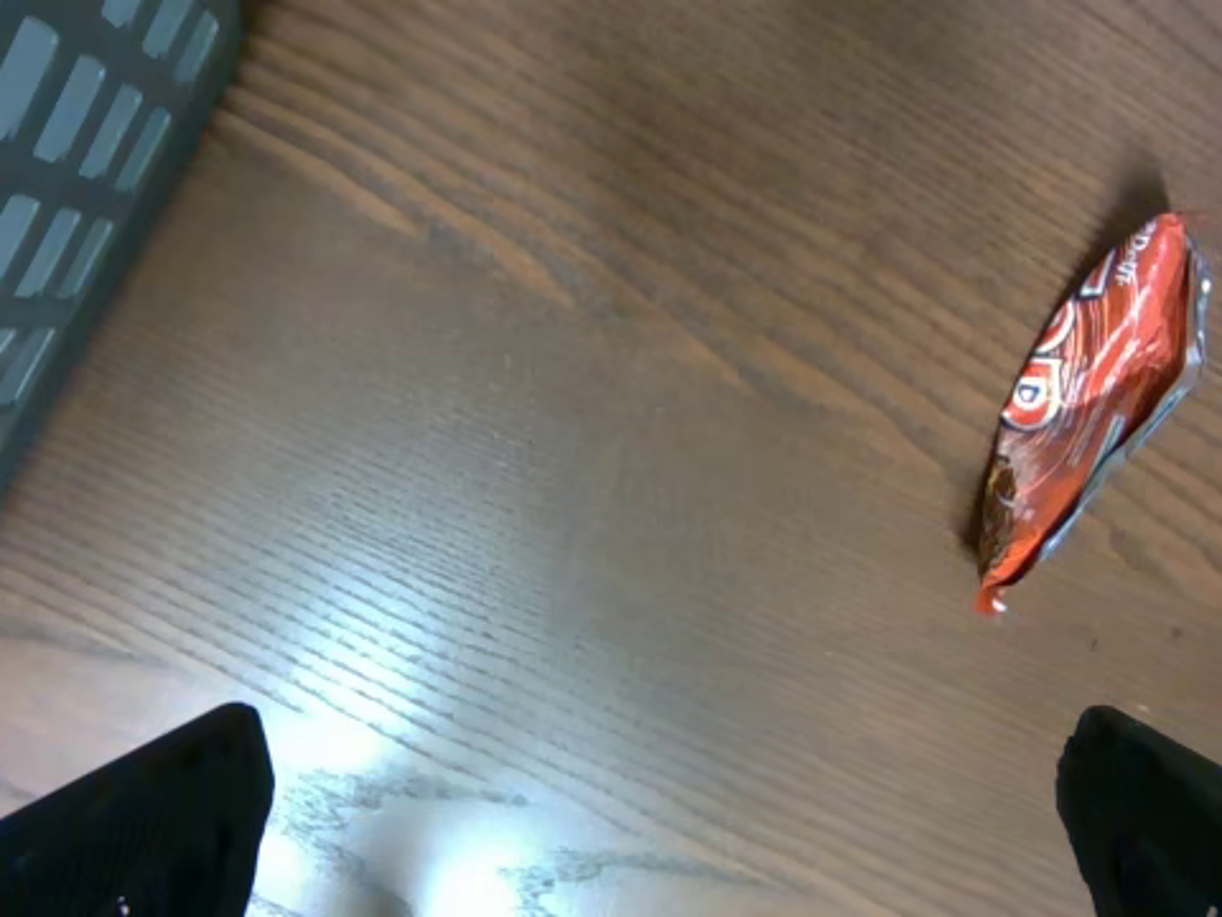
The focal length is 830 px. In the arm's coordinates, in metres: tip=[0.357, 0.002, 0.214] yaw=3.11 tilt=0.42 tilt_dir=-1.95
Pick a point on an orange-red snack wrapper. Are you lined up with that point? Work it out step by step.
Orange-red snack wrapper: at (1111, 368)
Spot straight below the gripper: (571, 510)
Error right in the picture ≈ 0.203 m
Error up in the picture ≈ 0.056 m
Picture right, in the arm's axes = (cos(yaw), sin(yaw)) = (cos(3.11), sin(3.11)) = (-1.000, 0.032)
Picture up, in the arm's axes = (-sin(yaw), cos(yaw)) = (-0.032, -1.000)
Move = error right × picture right + error up × picture up = 0.203 × (-1.000, 0.032) + 0.056 × (-0.032, -1.000) = (-0.205, -0.050) m
Target = tip + move = (0.357, 0.002) + (-0.205, -0.050) = (0.152, -0.048) m
Length of the move = √((-0.205)² + (-0.050)²) = 0.211 m
Lined up (within 0.02 m)? 0.211 ≥ 0.02, so no
